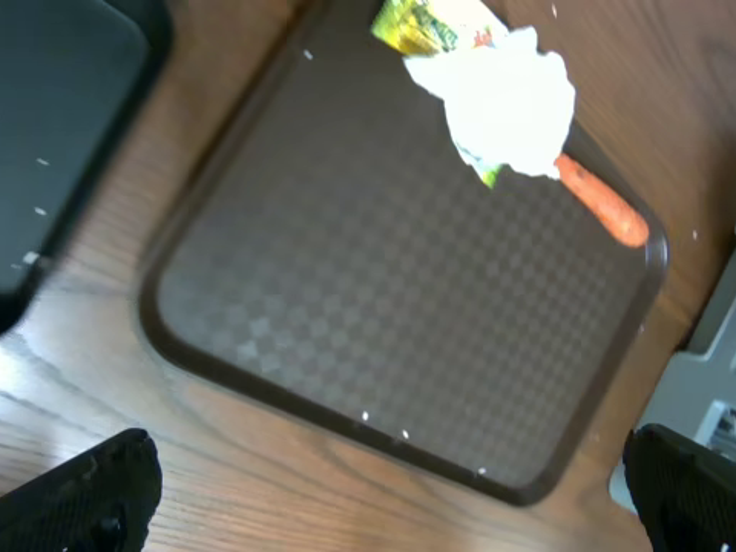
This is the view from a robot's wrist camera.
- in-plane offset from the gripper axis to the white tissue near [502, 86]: right: 8 centimetres / up: 4 centimetres
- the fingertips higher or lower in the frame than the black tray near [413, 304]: lower
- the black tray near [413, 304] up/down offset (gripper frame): down: 11 centimetres
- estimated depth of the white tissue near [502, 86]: 33 centimetres
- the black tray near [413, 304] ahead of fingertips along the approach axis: 25 centimetres
